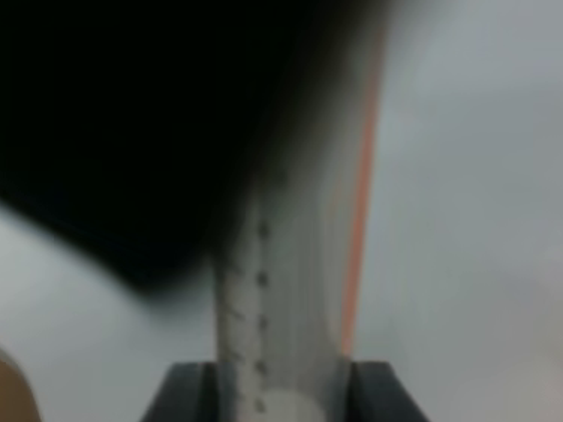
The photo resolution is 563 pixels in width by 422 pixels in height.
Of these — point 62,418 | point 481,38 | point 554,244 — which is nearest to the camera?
point 62,418

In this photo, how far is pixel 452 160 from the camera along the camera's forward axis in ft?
1.357

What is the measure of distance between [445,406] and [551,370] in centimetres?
4.5

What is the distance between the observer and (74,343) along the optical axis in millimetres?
355

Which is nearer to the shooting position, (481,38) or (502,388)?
(502,388)

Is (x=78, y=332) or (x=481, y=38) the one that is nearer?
(x=78, y=332)

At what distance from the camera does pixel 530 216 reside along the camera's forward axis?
399mm

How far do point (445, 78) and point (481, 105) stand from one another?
0.073ft

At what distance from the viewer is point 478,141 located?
0.420 meters

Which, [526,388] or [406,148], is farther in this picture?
[406,148]

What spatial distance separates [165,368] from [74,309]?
4.6 centimetres

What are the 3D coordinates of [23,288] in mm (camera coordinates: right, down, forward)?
(-105, 31, 367)

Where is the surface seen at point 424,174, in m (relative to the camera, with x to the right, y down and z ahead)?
(0.064, -0.016, 0.409)

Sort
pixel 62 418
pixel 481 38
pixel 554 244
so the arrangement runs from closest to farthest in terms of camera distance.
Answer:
1. pixel 62 418
2. pixel 554 244
3. pixel 481 38

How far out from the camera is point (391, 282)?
1.239ft

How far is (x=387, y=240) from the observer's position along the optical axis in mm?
388

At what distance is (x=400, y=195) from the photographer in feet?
1.318

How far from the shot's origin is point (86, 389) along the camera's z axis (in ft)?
1.132

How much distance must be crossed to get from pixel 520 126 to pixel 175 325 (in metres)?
0.186

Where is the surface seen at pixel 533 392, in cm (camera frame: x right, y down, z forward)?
(9.6, 6.9, 35.4)

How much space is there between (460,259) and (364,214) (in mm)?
44

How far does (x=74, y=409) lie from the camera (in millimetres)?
340
